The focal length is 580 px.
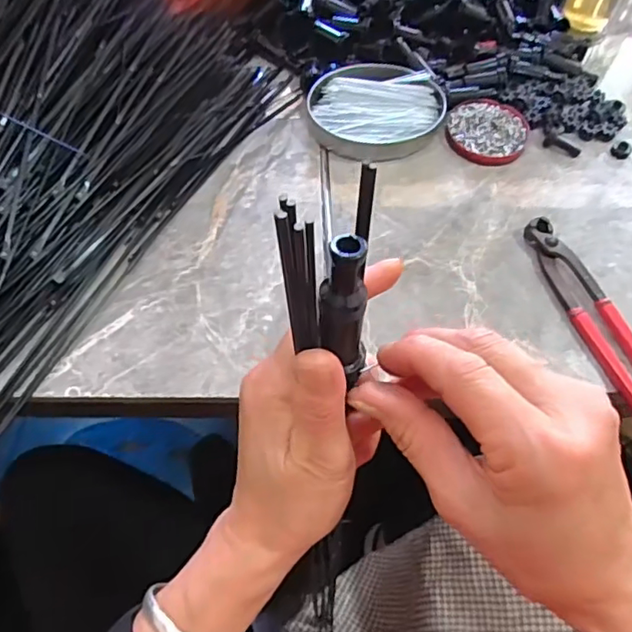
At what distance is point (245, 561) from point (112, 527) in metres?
0.440

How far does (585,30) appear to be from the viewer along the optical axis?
26.56 inches

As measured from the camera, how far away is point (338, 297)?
0.213m

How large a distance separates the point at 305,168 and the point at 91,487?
0.413 m

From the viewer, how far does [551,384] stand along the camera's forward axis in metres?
0.208

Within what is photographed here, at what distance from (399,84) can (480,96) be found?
86mm

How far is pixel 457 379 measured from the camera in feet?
0.679

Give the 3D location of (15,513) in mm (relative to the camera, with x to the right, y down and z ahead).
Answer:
(-290, 191, 556)

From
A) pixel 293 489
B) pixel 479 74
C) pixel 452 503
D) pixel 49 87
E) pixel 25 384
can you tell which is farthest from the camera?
pixel 479 74

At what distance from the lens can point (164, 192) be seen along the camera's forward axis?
0.508 metres

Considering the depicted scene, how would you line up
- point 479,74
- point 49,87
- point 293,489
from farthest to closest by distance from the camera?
point 479,74
point 49,87
point 293,489

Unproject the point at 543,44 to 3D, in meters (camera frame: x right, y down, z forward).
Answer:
(0.249, -0.297, 0.630)

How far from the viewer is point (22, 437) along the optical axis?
1.062 metres

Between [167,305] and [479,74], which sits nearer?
[167,305]

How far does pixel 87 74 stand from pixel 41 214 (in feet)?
0.452

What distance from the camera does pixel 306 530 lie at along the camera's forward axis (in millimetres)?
251

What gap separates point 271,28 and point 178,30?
0.368 feet

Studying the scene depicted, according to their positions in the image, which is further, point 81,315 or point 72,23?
point 72,23

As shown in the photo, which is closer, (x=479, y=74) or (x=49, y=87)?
(x=49, y=87)

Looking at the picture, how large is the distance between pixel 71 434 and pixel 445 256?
85.4 cm

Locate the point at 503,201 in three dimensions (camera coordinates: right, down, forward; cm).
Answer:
(17.9, -10.9, 54.7)

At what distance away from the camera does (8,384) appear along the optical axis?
427 millimetres

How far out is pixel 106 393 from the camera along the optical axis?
0.431m
